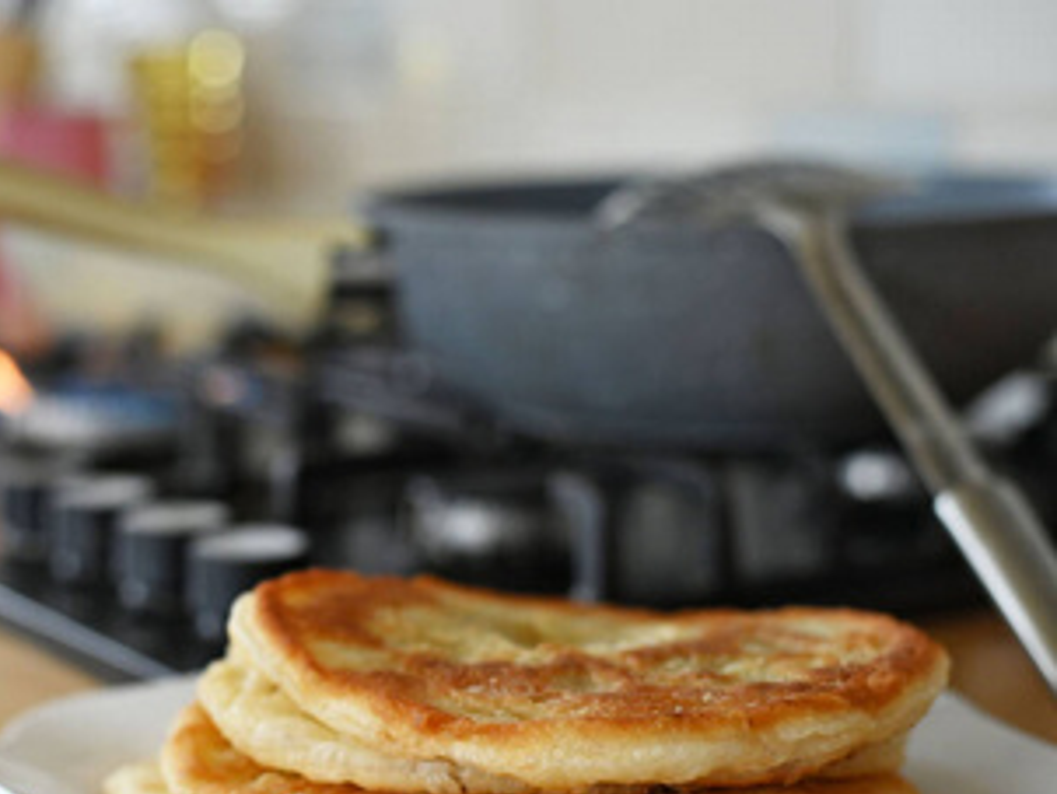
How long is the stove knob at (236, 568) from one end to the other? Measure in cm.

Roughly 3.9 centimetres at its longest.

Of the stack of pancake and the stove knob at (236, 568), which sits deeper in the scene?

I'd go with the stove knob.

